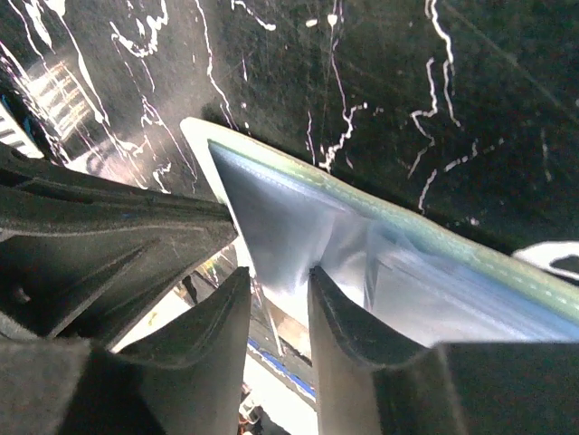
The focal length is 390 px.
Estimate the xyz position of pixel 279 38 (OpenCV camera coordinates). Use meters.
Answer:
(-0.002, -0.040, 0.089)

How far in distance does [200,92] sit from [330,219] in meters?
0.058

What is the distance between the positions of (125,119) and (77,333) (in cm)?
9.9

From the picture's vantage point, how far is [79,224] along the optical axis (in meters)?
0.119

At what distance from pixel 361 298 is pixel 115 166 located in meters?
0.190

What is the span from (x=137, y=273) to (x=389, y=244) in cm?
9.7

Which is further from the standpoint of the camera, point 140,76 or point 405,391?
point 140,76

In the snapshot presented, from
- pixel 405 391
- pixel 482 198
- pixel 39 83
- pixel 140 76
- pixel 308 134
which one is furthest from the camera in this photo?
pixel 39 83

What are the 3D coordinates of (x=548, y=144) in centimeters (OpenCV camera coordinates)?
(4.4, -1.2, 6.6)

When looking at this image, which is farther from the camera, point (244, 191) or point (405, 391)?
point (244, 191)

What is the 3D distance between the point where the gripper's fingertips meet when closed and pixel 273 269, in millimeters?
35

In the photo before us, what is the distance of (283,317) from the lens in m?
0.245

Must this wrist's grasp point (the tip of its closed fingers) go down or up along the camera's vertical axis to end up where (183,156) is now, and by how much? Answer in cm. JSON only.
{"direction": "up", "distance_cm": 4.7}

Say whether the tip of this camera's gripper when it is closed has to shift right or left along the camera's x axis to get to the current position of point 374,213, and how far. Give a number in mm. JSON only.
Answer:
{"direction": "right", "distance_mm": 27}

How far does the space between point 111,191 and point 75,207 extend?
0.019 m

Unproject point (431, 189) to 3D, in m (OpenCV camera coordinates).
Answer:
(0.033, -0.006, 0.091)

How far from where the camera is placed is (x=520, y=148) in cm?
7.0

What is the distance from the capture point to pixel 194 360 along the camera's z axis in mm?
60

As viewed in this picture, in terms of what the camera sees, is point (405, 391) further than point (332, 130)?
No

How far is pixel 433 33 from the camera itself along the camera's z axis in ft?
0.217

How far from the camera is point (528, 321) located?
9.5 centimetres

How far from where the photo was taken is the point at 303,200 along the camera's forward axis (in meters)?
0.125

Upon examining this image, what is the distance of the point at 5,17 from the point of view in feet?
0.646

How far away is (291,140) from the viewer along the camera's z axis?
0.112m

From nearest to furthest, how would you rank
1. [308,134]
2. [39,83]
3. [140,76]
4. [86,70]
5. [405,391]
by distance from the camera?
[405,391]
[308,134]
[140,76]
[86,70]
[39,83]

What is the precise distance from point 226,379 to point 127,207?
7.9cm

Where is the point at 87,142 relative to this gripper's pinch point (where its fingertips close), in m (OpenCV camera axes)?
(-0.131, -0.071, 0.111)
